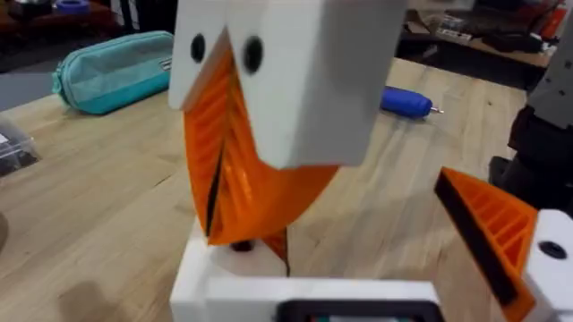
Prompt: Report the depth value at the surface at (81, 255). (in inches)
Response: 12.6 inches.

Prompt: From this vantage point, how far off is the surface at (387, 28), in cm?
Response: 9.7 centimetres.

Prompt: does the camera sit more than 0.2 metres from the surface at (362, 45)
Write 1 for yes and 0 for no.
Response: 0

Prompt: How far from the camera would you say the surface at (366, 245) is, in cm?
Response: 36.3 centimetres.

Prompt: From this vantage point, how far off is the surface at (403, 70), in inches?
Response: 33.0 inches.

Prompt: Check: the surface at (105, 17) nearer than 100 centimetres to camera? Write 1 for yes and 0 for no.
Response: 0

